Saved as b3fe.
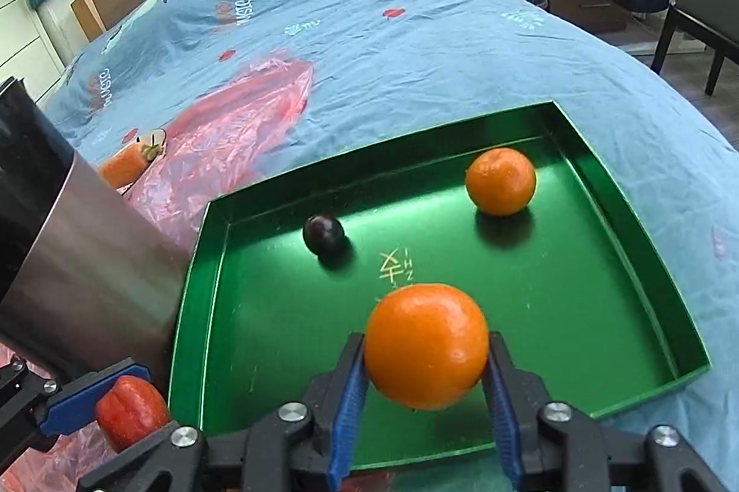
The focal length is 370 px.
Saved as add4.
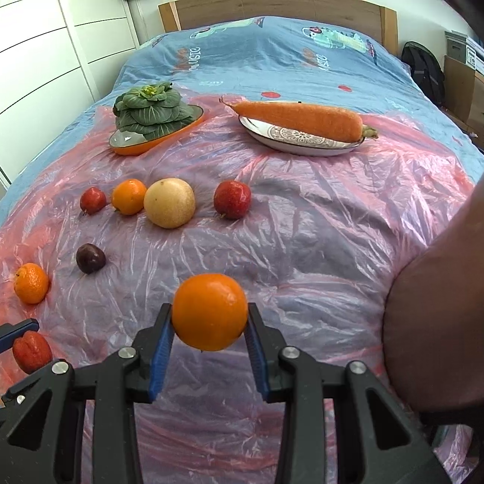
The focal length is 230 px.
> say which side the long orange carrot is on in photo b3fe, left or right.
Left
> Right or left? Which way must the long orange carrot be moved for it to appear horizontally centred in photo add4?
Left
